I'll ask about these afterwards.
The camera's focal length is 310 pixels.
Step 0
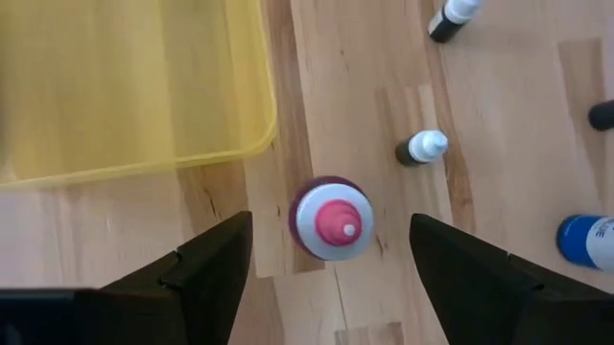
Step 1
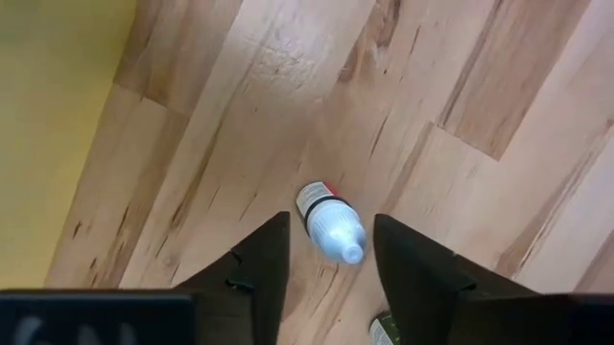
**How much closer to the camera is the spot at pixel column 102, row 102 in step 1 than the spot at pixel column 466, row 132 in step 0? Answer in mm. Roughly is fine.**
99

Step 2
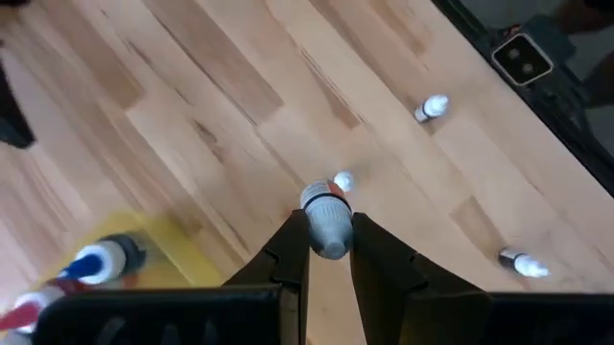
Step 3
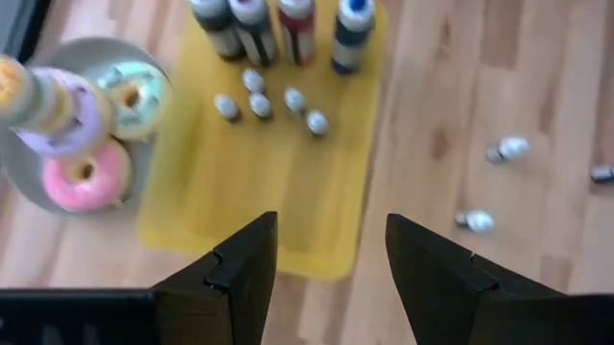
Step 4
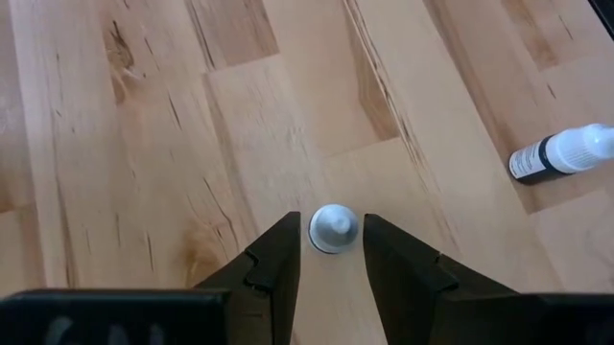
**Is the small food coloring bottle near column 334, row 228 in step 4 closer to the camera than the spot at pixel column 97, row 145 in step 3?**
Yep.

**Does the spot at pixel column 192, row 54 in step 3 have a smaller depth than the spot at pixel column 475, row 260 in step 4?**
Nope.

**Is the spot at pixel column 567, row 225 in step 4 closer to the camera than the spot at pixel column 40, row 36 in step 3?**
Yep.

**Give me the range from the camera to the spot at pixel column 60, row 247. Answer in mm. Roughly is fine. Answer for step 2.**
307

